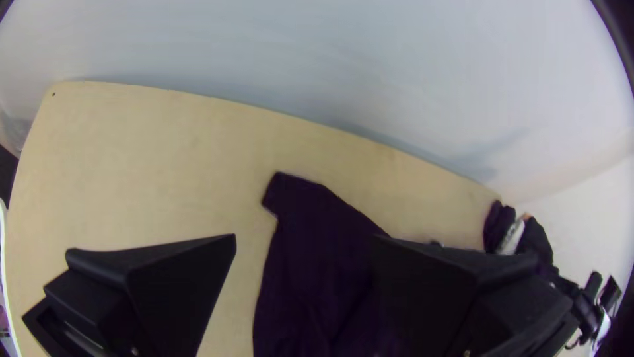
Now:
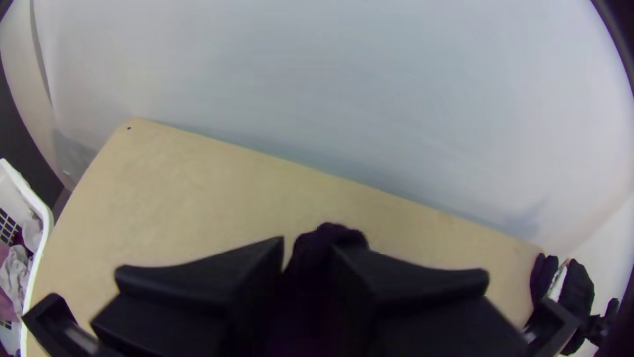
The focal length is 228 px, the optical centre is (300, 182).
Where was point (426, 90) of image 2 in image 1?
[353, 11]
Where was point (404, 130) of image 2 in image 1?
[328, 55]
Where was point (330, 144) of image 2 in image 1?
[244, 74]
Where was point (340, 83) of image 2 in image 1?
[244, 8]
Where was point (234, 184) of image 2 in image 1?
[143, 131]
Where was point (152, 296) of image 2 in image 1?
on the gripper
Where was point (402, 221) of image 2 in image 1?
[329, 154]
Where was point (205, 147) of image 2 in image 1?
[118, 97]
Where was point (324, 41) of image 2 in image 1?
out of view
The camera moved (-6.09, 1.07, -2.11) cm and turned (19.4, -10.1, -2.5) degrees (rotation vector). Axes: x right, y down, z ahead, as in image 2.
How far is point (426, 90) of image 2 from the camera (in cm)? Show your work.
Match in image 1: (353, 11)
Lens distortion: too large to triangulate
Depth ≈ 23.5 cm
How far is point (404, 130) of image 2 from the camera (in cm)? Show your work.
Match in image 1: (328, 55)
Lens distortion: too large to triangulate
Depth ≈ 28.7 cm
